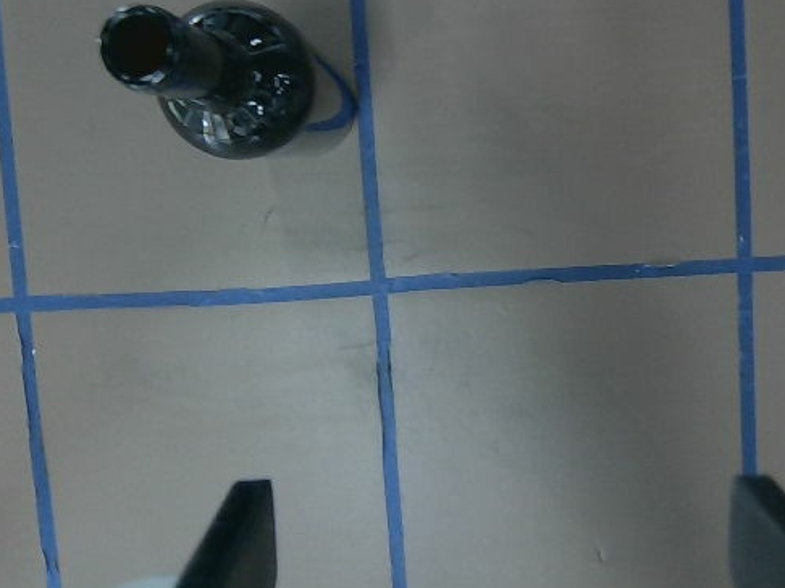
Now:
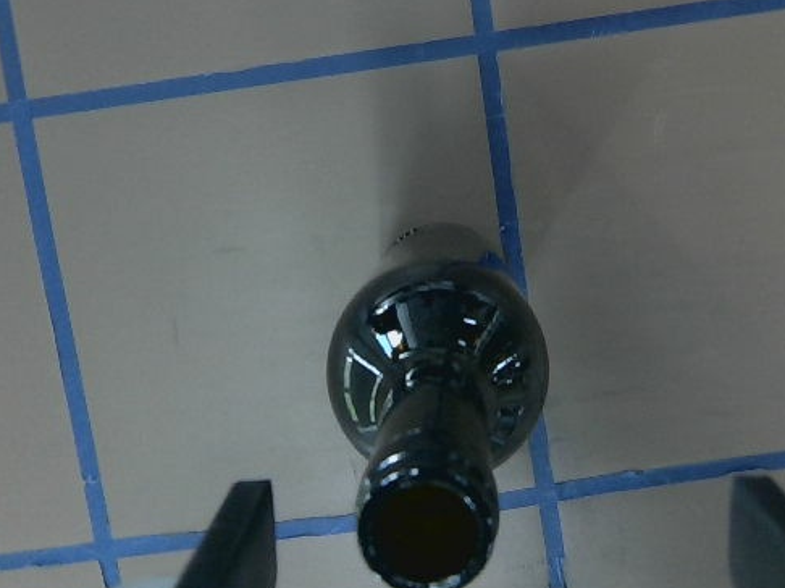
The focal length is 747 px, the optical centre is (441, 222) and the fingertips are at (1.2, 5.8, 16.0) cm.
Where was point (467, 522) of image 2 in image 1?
[162, 48]
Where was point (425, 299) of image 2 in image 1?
[230, 15]
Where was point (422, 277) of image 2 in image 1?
[231, 7]
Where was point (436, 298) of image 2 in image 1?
[241, 17]
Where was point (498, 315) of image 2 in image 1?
[282, 46]
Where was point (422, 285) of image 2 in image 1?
[233, 9]
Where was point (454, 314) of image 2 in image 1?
[249, 30]
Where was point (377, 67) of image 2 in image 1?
out of view
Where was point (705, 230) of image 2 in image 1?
[517, 79]
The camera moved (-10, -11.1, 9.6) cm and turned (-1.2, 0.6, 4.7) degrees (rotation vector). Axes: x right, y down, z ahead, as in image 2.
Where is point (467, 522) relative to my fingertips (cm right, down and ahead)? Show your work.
In image 1: (162, 48)
Lens distortion: small
Without the rotation = (162, 48) rotated by (1.2, -0.6, -4.7) degrees = (138, 55)
Parallax in y = 55 - 522 = -467 px
Pixels from centre = 55 - 222 = -167 px
Depth = (focal length * move down - pixels from centre * move ahead) / parallax = (747 * (-11.1) - (-167) * 9.6) / (-467) = (-8291.7 - (-1603.2)) / (-467) = -6688.5 / (-467) = 14.3 cm
Right of the camera = (x - centre x) * depth / focal length = (467 - 441) * 14.3 / 747 = 0.5 cm
Down from the camera = (y - centre y) * depth / focal length = (522 - 222) * 14.3 / 747 = 5.7 cm
Offset = (right, down, depth) - fingertips = (0.5, 5.7, 14.3) - (1.2, 5.8, 16.0) = (-0.7, -0.1, -1.7) cm
If I closed now, would that point be between the fingertips? yes
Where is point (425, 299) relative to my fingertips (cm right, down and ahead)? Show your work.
In image 1: (230, 15)
Lens distortion: small
Without the rotation = (230, 15) rotated by (1.2, -0.6, -4.7) degrees = (203, 16)
Parallax in y = 16 - 299 = -283 px
Pixels from centre = 16 - 222 = -206 px
Depth = (focal length * move down - pixels from centre * move ahead) / parallax = (747 * (-11.1) - (-206) * 9.6) / (-283) = (-8291.7 - (-1977.6)) / (-283) = -6314.1 / (-283) = 22.3 cm
Right of the camera = (x - centre x) * depth / focal length = (425 - 441) * 22.3 / 747 = -0.5 cm
Down from the camera = (y - centre y) * depth / focal length = (299 - 222) * 22.3 / 747 = 2.3 cm
Offset = (right, down, depth) - fingertips = (-0.5, 2.3, 22.3) - (1.2, 5.8, 16.0) = (-1.7, -3.5, 6.3) cm
If I closed now, would that point be between the fingertips? no
